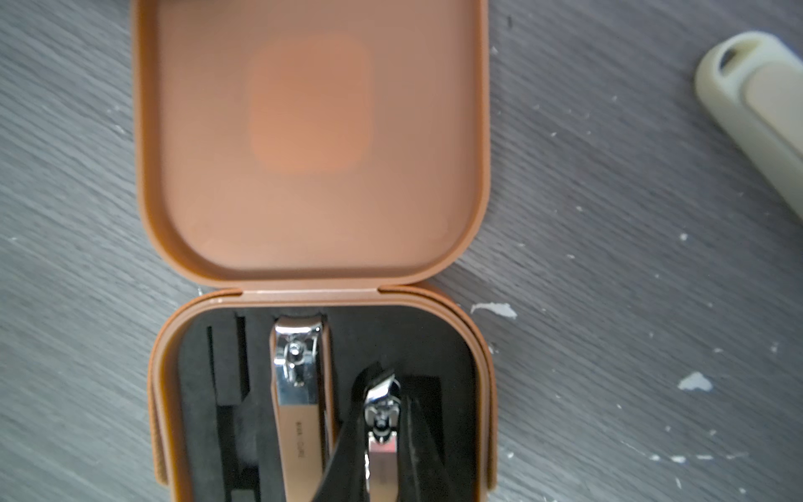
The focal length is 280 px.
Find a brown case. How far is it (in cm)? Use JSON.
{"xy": [310, 110], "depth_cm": 9.1}
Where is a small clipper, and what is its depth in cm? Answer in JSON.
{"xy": [299, 335], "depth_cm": 8.3}
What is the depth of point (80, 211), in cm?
10.3
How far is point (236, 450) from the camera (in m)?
0.099
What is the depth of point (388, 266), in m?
0.092
